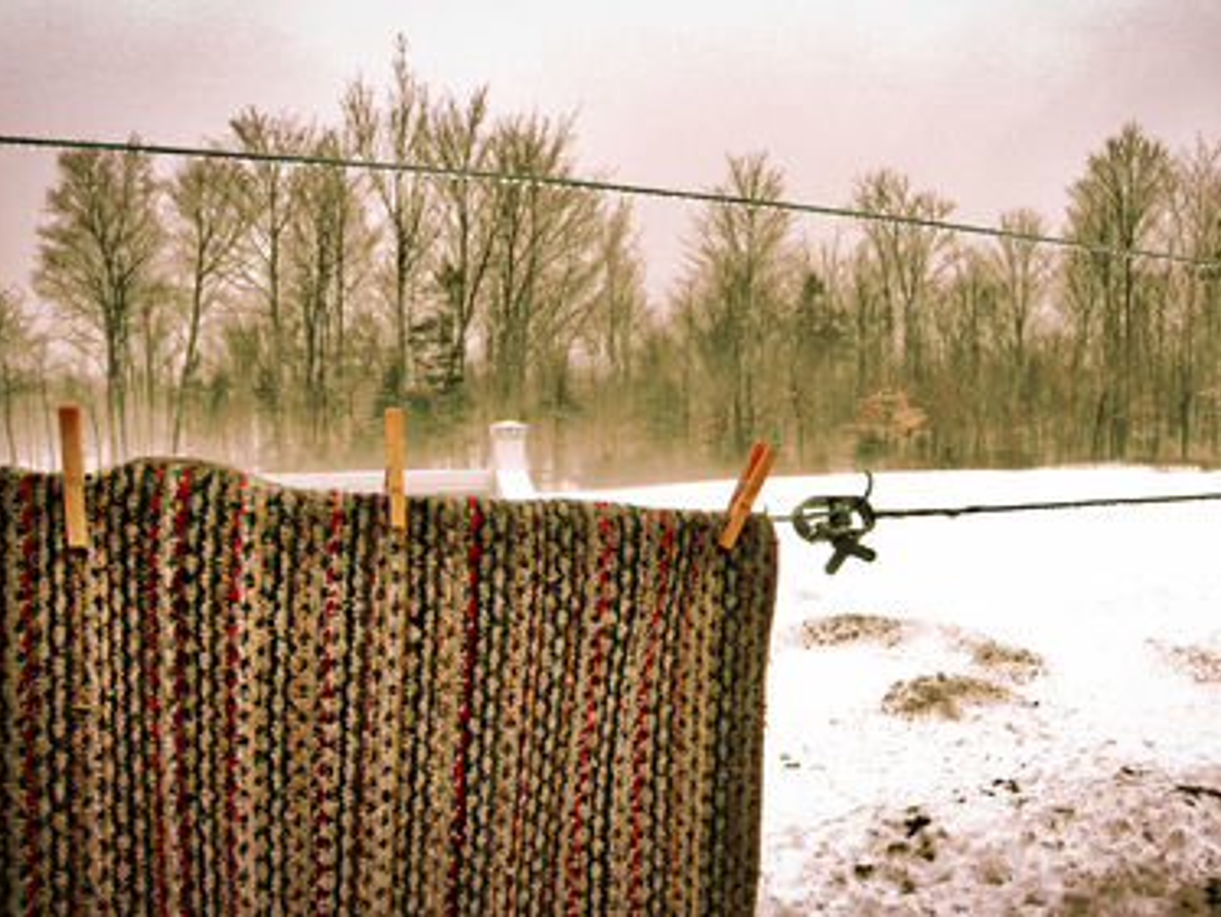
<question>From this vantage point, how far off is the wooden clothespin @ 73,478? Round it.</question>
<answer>Looks like 0.44 meters.</answer>
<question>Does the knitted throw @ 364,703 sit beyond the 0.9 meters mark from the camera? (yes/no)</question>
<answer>no</answer>
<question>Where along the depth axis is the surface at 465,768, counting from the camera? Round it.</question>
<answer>0.50 meters.</answer>
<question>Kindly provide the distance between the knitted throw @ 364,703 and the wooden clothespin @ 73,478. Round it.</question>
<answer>~0.21 meters</answer>
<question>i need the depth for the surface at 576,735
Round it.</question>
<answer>0.52 meters.</answer>
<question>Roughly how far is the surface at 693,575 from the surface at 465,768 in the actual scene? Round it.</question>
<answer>They're about 0.20 meters apart.</answer>
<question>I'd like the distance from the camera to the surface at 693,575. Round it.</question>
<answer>Close to 0.53 meters.</answer>
